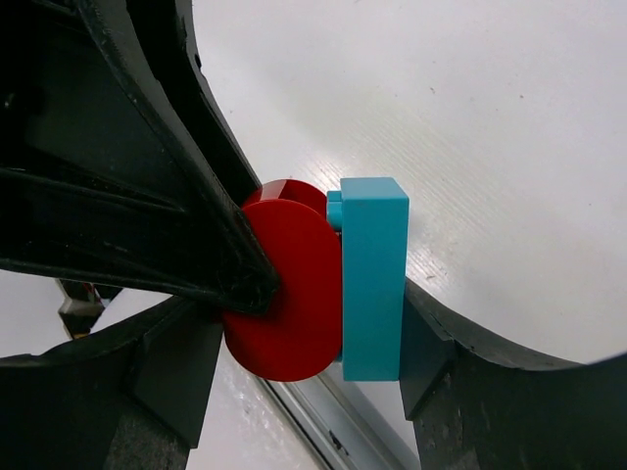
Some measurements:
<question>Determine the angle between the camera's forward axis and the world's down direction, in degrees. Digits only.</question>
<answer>23</answer>
